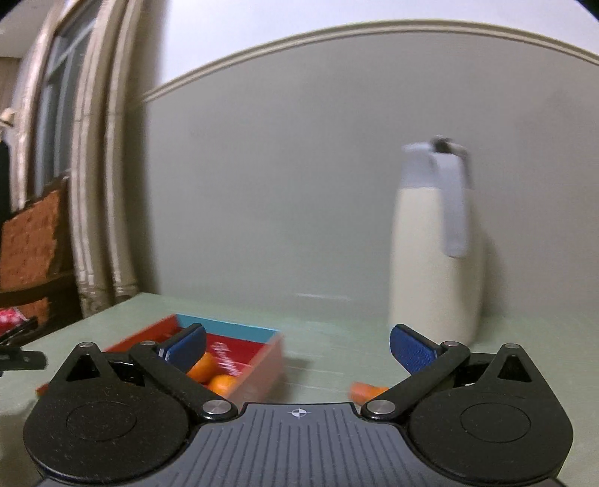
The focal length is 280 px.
> What's the depth to the spot at pixel (367, 330)? Use m. Round it.
0.42 meters
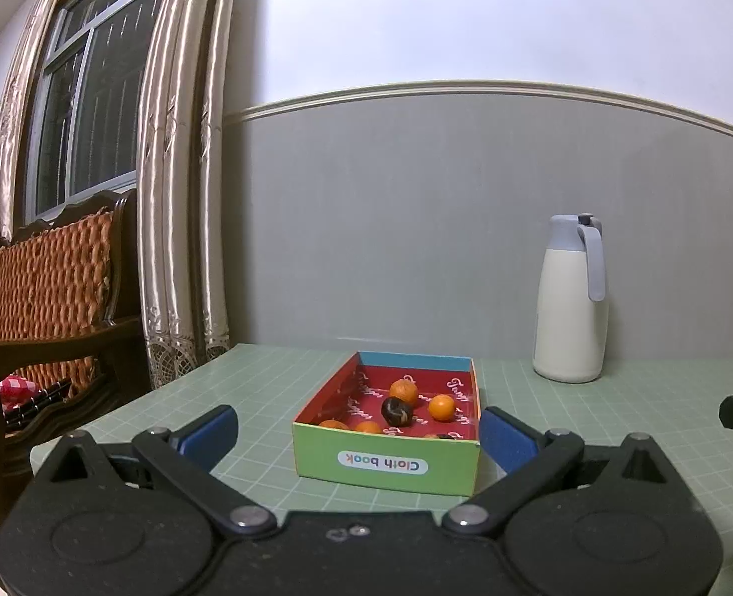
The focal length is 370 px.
> What's the depth to the spot at pixel (206, 199)? Use m. Round it.
0.72 meters
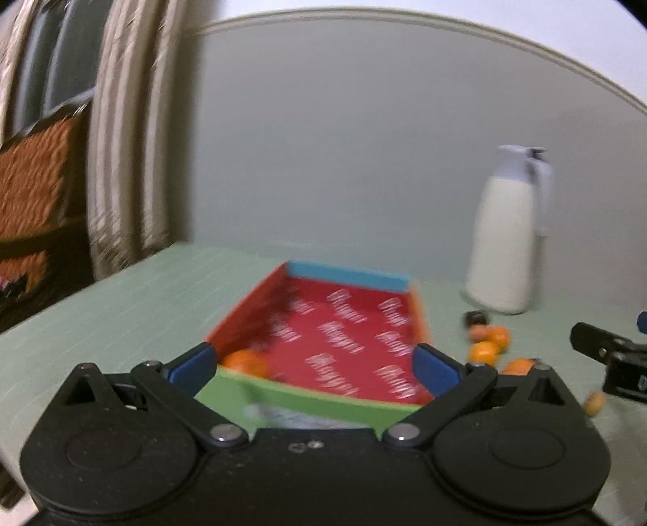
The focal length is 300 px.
> What's the depth to the spot at pixel (109, 297)? Use m. Round it.
0.36 meters
